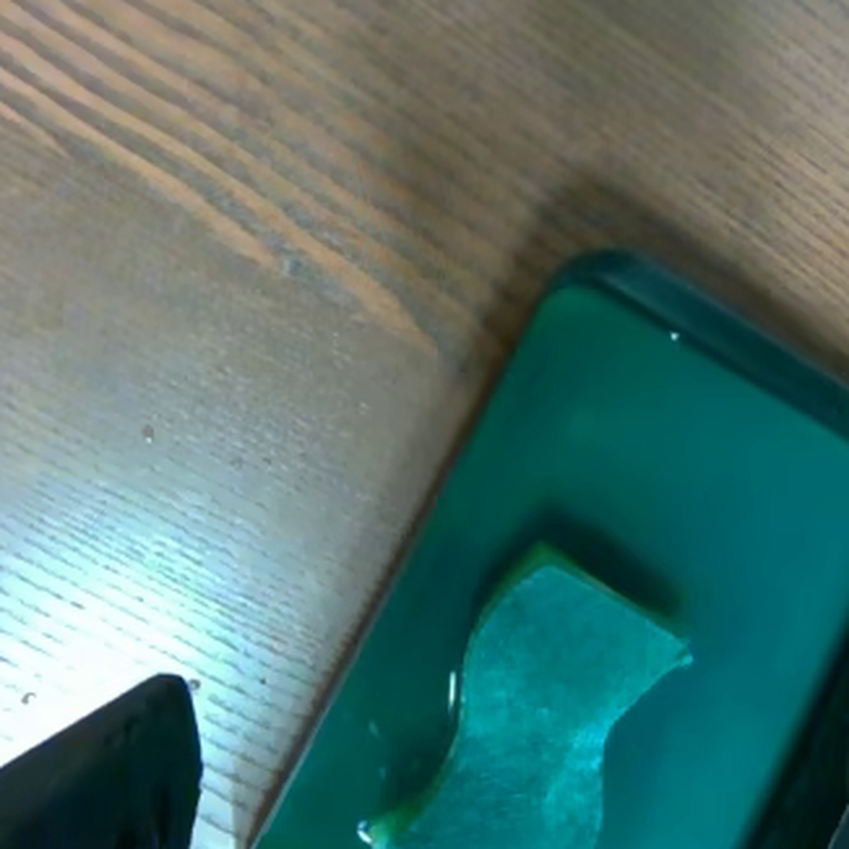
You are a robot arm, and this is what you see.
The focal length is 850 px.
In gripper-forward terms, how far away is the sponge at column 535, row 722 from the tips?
Counting only the direction the gripper points, the sponge at column 535, row 722 is ahead of the jaw tips by 142 millimetres.
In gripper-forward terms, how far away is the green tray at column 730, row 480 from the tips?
Counting only the direction the gripper points, the green tray at column 730, row 480 is ahead of the jaw tips by 214 millimetres.
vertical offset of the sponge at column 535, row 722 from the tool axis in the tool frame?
The gripper's vertical error to the sponge at column 535, row 722, expressed in its own frame, is 144 millimetres down.
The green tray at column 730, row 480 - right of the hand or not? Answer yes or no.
Yes.
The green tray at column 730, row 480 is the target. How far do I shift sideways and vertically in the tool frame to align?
The sideways and vertical offset from the gripper's axis to the green tray at column 730, row 480 is 79 millimetres right and 91 millimetres down.
